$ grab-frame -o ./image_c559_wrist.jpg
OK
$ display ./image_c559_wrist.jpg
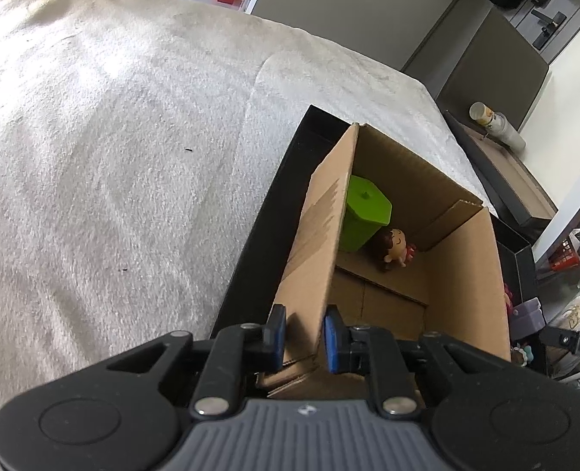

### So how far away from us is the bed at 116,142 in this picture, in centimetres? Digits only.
25.0

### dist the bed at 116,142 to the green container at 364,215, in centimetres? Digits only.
22.0

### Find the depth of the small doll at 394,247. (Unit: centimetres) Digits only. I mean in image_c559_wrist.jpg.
26.3

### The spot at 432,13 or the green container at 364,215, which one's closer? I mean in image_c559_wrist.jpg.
green container at 364,215

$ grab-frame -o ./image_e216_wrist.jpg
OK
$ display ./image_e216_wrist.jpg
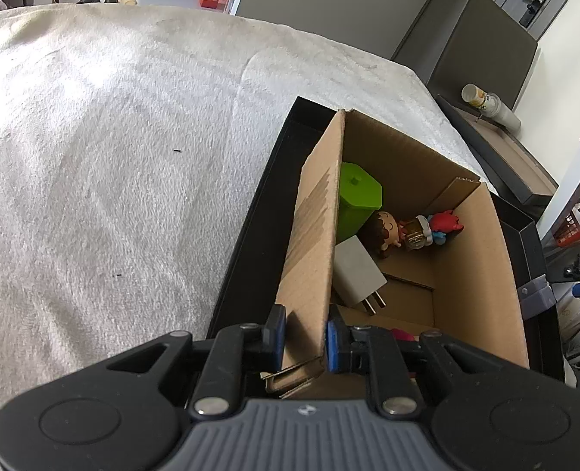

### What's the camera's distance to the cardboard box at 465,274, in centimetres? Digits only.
23.7

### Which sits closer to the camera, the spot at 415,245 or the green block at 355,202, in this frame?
green block at 355,202

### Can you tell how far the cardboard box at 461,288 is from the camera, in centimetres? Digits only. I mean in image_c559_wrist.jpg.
24.7

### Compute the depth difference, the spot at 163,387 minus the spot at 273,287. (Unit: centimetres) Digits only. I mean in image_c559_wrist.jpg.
-16.2

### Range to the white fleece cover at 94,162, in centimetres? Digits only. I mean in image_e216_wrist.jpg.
23.4

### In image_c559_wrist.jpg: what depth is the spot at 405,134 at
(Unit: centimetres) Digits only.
47.3

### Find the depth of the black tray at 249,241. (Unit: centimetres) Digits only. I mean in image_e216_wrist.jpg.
23.5

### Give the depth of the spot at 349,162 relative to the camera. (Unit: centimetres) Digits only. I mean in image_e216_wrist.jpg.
25.7

